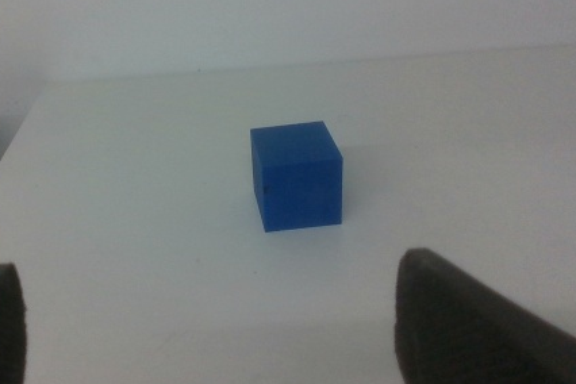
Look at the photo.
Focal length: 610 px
Q: To extend this photo's scene beyond the gripper, continuing away from the blue cube at (298, 177), should I add canvas on the right or left edge?
A: left
Q: To push the blue cube at (298, 177) toward the gripper, which side of it should your hand go on, right or left, as seen from the camera?
A: right
